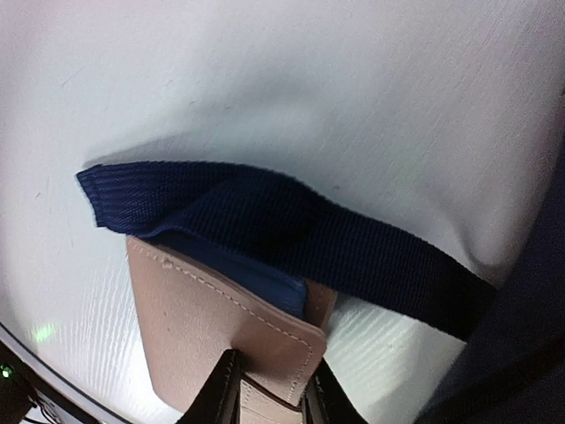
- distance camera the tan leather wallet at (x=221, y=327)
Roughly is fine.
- 3 inches.
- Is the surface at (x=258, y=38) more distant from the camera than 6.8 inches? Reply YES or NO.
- NO.
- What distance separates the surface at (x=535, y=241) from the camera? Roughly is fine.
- 3 inches.
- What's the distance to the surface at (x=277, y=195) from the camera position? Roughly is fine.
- 3 inches.
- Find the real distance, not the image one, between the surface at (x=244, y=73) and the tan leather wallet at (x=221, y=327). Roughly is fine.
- 3 inches.
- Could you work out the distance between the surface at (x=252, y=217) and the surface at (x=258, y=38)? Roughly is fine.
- 2 inches.
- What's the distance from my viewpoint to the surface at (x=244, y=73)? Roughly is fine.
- 3 inches.
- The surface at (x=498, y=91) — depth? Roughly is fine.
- 3 inches.
